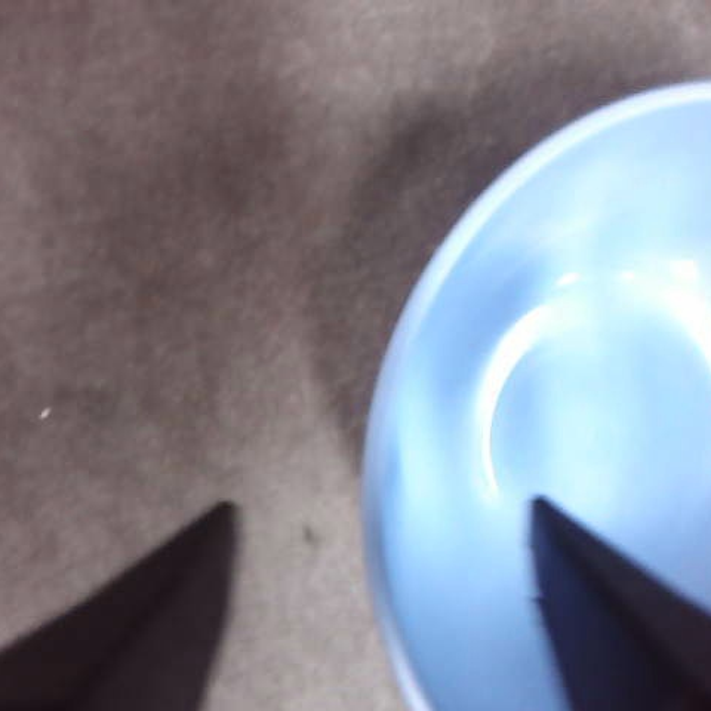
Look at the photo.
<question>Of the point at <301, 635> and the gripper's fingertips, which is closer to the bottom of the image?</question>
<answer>the point at <301, 635></answer>
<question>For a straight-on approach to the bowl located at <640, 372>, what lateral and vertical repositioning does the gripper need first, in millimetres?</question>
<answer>right by 60 mm, up by 11 mm</answer>
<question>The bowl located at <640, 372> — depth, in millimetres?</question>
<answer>161 mm</answer>
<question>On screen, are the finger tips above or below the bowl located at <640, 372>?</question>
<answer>below</answer>
